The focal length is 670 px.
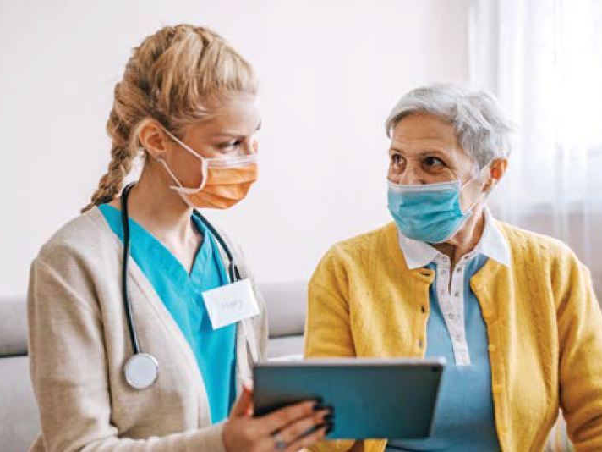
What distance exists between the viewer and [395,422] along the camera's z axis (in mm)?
1014

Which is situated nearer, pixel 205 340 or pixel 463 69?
pixel 205 340

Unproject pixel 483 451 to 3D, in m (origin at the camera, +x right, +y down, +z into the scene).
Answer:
(0.39, 0.48, 1.43)

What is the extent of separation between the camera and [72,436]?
3.61 feet

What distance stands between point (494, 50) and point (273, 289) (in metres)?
1.41

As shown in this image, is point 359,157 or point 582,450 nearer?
point 582,450

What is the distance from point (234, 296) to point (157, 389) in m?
0.27

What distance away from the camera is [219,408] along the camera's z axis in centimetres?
134

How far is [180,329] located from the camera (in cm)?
127

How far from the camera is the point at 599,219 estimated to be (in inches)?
94.1

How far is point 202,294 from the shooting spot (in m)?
1.34

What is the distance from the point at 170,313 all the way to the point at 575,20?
192 cm

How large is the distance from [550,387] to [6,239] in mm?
1714

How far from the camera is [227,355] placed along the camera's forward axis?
136 cm

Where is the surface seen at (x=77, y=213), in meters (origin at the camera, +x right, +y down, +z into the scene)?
(-0.77, -0.04, 2.31)

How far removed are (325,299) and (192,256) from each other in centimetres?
32

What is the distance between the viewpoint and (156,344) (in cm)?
120

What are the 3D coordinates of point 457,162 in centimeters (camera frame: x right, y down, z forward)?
(36, -14, 154)

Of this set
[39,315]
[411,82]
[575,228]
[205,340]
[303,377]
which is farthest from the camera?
[411,82]

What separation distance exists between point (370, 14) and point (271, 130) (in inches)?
27.8

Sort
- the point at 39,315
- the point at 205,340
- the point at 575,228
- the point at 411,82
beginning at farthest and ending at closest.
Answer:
the point at 411,82
the point at 575,228
the point at 205,340
the point at 39,315

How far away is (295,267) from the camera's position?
2707mm

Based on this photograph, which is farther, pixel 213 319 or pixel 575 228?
pixel 575 228
